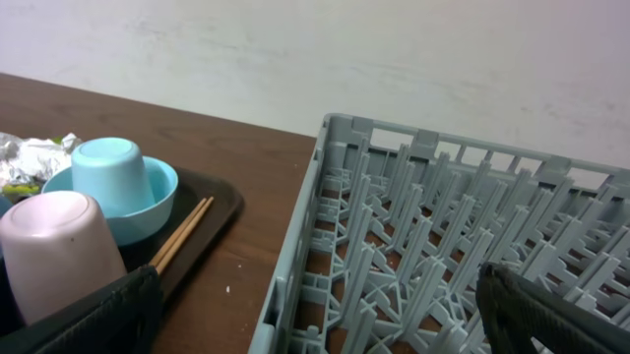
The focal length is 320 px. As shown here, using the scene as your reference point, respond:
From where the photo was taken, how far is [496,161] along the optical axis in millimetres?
438

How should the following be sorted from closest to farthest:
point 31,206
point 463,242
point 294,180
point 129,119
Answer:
point 31,206 → point 463,242 → point 294,180 → point 129,119

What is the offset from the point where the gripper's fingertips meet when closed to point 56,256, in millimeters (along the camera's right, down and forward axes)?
(-167, 18, 112)

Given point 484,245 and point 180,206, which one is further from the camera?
point 180,206

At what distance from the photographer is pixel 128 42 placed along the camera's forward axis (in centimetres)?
58.4

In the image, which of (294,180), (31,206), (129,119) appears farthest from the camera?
(129,119)

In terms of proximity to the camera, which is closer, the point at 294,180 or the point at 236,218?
the point at 236,218

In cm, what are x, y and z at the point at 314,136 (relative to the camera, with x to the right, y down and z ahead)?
(0.4, -7.4, 60.2)

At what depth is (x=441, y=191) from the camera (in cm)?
43.4

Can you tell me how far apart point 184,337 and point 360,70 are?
0.45 metres

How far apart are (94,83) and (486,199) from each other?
2.415 feet

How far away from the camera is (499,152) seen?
0.41 m

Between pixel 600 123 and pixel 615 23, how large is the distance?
0.475 feet

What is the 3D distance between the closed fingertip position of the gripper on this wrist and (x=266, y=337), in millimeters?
58

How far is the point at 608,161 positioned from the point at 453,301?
0.43 metres

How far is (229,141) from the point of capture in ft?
1.79

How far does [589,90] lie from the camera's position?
0.47 meters

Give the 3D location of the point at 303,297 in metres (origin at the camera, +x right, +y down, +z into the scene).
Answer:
(-0.007, 0.108, 0.282)

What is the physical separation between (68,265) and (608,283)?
0.49m

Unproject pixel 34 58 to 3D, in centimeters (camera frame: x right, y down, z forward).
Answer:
(-56.0, -23.7, 63.9)

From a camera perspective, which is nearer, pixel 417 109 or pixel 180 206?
pixel 180 206

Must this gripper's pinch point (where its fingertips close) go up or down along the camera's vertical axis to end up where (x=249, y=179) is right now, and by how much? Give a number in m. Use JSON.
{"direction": "up", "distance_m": 0.030}

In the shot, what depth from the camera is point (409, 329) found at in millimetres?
260

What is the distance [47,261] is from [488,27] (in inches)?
22.47

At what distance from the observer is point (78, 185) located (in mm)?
285

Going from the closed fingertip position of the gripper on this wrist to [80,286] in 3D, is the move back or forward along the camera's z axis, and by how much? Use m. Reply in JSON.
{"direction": "forward", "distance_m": 0.125}

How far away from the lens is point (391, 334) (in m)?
0.26
